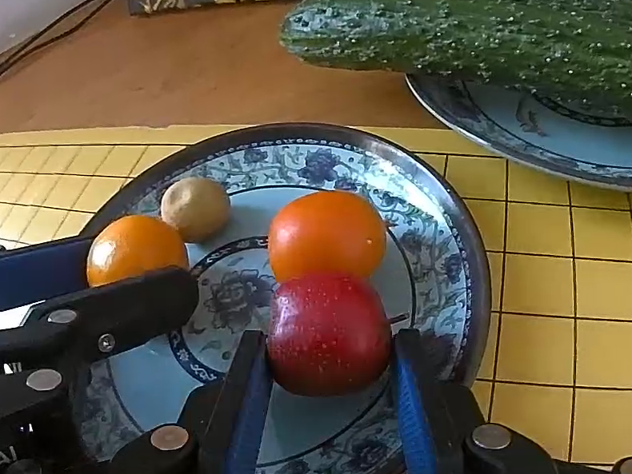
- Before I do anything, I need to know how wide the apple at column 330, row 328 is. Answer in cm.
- 2.9 cm
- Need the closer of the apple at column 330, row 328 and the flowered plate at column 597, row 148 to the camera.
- the apple
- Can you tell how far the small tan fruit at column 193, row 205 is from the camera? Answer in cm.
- 16.4 cm
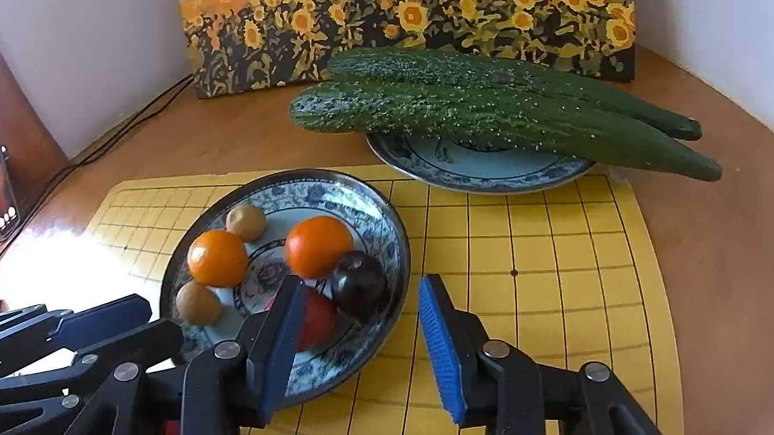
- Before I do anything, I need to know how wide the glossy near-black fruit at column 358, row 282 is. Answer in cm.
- 2.5 cm
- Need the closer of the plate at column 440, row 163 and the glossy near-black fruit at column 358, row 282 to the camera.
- the glossy near-black fruit
